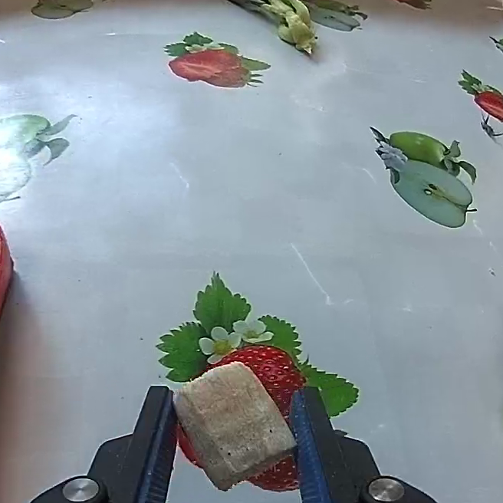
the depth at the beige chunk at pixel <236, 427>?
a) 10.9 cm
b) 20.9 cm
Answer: a
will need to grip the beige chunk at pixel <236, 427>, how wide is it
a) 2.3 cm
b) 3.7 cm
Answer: a
